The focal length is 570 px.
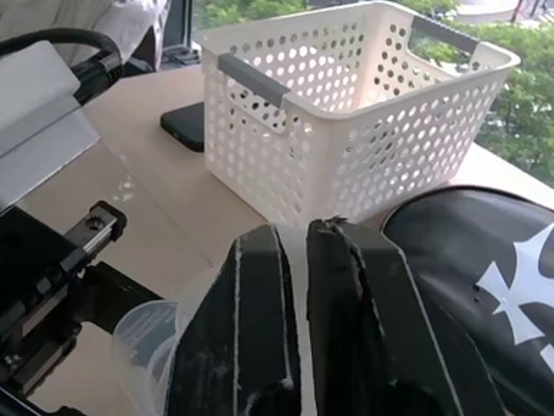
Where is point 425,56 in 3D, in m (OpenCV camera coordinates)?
(0.135, -0.139, 0.532)

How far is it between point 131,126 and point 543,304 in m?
0.393

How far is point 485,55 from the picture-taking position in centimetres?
49.9

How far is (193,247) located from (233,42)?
0.586 ft

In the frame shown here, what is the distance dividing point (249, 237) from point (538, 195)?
20.89 inches

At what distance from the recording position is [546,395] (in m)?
0.336

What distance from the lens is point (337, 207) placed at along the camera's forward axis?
42.5 centimetres

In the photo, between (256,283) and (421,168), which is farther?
(421,168)

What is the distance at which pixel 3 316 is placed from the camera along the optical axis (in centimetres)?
15.2

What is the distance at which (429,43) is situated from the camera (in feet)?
1.730

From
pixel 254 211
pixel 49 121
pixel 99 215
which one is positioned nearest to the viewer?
pixel 49 121

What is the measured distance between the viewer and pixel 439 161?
49.2cm

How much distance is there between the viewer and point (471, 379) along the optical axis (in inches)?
2.52

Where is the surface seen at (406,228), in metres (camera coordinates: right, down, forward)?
(0.093, 0.015, 0.415)

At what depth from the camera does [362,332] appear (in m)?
0.069

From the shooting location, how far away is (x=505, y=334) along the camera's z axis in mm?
357

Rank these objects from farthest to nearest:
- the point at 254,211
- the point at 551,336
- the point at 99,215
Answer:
1. the point at 254,211
2. the point at 551,336
3. the point at 99,215

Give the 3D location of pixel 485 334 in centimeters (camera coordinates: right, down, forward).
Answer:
(12.9, 7.9, 35.8)

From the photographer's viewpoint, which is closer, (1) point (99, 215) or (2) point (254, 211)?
(1) point (99, 215)

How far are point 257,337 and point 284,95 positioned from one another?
340mm

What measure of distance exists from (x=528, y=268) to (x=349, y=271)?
1.164ft

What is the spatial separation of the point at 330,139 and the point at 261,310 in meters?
0.319
